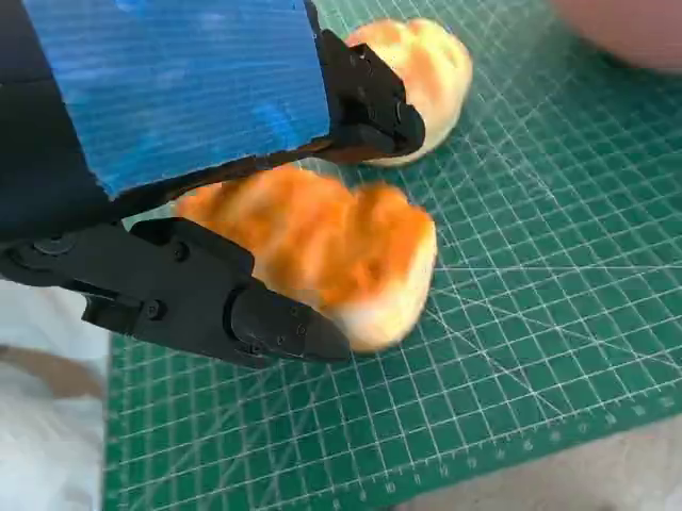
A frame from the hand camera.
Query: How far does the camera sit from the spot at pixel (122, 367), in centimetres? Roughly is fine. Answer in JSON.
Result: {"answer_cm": 18}
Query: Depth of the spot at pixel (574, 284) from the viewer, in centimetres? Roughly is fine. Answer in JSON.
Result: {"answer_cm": 16}
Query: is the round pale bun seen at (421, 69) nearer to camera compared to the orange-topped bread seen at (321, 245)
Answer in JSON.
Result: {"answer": false}
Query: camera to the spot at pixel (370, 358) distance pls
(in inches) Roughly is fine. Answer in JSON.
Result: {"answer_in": 6}
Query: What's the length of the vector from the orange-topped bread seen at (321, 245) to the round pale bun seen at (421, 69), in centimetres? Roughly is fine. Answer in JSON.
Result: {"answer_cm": 10}
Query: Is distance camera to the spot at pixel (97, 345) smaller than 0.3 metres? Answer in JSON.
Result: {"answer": true}
